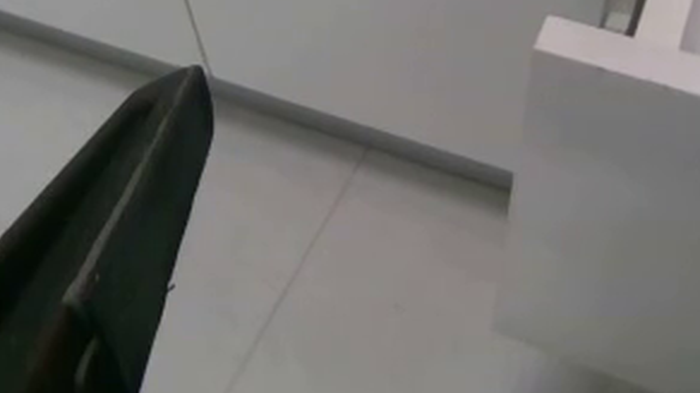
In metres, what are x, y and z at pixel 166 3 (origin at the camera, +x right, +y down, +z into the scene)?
(-0.167, -0.176, 0.716)

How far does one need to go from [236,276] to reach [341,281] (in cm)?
10.4

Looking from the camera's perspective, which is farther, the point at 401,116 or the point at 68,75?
the point at 68,75

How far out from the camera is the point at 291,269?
797 mm

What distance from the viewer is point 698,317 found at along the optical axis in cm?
33.5

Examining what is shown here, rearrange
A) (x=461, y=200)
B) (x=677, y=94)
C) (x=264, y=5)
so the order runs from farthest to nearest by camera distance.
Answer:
1. (x=461, y=200)
2. (x=264, y=5)
3. (x=677, y=94)

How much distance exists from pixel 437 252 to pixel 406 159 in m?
0.121

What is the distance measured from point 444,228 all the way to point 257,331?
0.693ft

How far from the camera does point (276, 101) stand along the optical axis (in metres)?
0.871

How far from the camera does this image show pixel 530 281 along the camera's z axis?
373mm

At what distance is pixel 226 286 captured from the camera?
2.598 ft

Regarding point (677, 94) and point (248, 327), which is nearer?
point (677, 94)

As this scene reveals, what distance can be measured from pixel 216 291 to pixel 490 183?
301 mm

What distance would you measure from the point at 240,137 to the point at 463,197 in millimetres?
259

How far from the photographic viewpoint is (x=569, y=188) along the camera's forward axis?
30.2 cm

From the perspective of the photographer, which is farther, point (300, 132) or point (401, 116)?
point (300, 132)

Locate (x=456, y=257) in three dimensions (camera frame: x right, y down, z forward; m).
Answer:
(0.107, 0.062, 0.791)

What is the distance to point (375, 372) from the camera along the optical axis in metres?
0.739

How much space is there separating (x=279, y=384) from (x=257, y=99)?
319 millimetres

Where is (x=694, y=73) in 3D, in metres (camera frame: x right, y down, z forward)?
(0.112, -0.040, 0.241)

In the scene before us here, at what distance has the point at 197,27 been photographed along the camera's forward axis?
2.393 feet

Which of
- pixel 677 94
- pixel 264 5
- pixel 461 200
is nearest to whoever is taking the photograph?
pixel 677 94

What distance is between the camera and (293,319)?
770 mm
